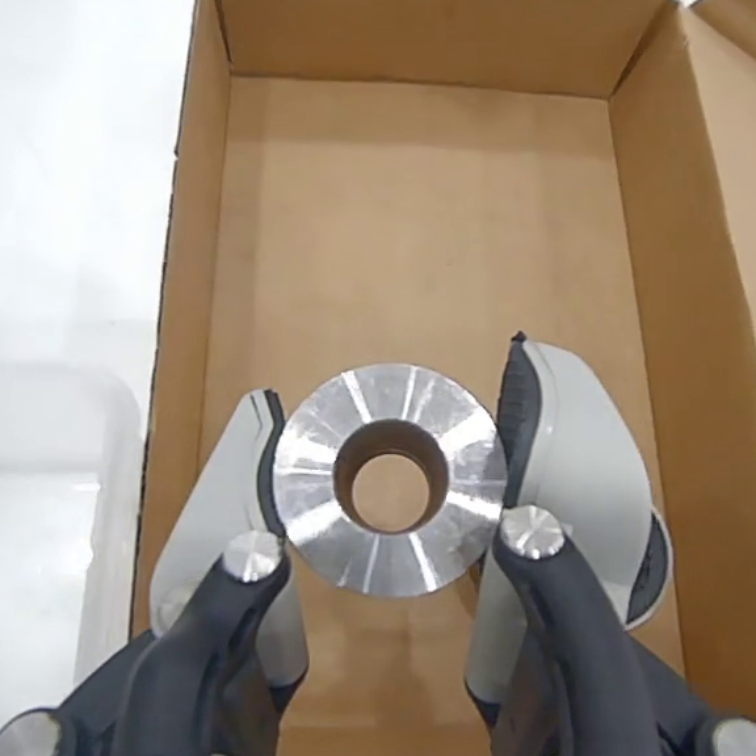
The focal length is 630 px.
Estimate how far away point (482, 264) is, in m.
0.30
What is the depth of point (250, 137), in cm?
30.9
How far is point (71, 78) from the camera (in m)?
0.31
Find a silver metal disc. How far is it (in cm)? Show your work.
Pixel: (391, 407)
Endpoints: (389, 364), (389, 596)
Size in the image = 596 - 364 = 232 px
Real size ≈ 4.1 cm
Depth = focal length · real size / size in the image = 630 · 4.1 / 232 = 11.1 cm
